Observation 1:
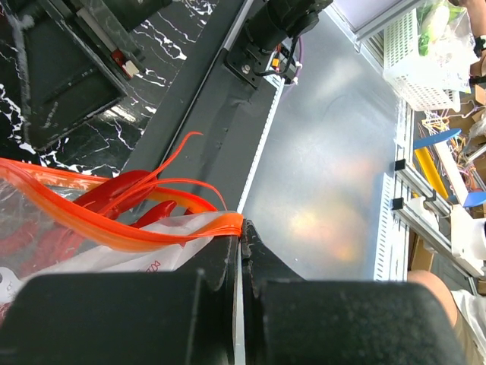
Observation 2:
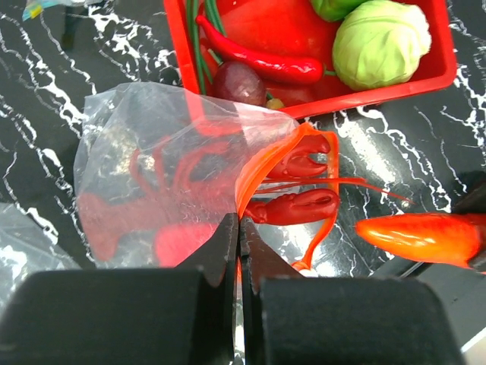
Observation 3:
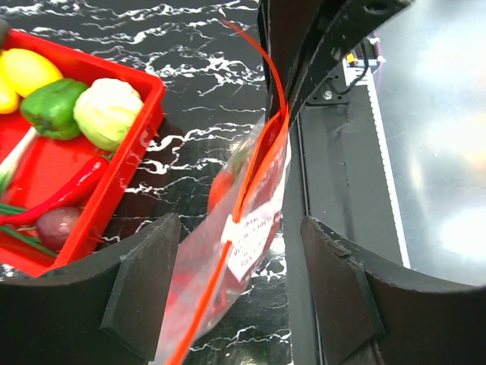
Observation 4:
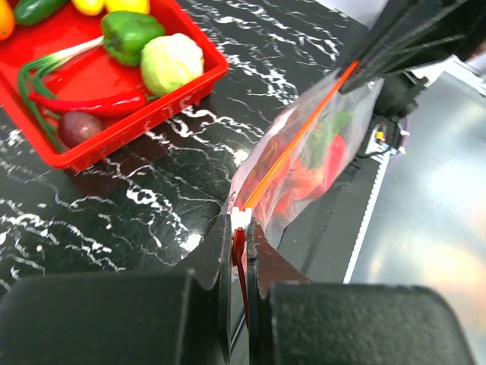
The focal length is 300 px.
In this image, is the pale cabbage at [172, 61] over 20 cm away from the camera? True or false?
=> True
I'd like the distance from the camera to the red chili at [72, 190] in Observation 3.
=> About 40.2 cm
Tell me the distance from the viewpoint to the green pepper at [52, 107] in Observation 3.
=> About 40.2 cm
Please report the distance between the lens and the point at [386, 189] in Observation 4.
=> About 54.2 cm
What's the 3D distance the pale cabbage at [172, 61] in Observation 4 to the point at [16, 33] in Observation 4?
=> About 28.0 cm
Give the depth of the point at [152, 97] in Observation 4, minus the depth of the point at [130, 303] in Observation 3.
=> 39.2 cm
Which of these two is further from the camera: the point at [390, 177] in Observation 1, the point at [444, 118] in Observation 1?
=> The point at [444, 118] in Observation 1
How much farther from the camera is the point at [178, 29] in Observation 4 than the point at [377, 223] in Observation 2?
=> 32.4 cm
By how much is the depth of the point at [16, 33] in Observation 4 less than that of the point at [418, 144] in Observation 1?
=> 171.4 cm
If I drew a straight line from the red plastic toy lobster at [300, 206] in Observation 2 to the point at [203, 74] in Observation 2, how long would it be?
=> About 19.5 cm
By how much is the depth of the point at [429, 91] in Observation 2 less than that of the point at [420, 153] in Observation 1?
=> 208.4 cm
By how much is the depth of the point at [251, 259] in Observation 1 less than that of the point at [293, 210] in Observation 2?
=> 20.9 cm
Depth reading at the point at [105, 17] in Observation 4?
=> About 44.2 cm
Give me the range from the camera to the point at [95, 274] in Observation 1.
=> About 3.5 cm
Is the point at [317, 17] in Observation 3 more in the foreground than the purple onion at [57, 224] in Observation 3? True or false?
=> True
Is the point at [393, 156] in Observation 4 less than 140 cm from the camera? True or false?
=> True
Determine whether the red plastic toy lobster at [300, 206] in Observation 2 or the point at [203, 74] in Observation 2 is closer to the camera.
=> The red plastic toy lobster at [300, 206] in Observation 2
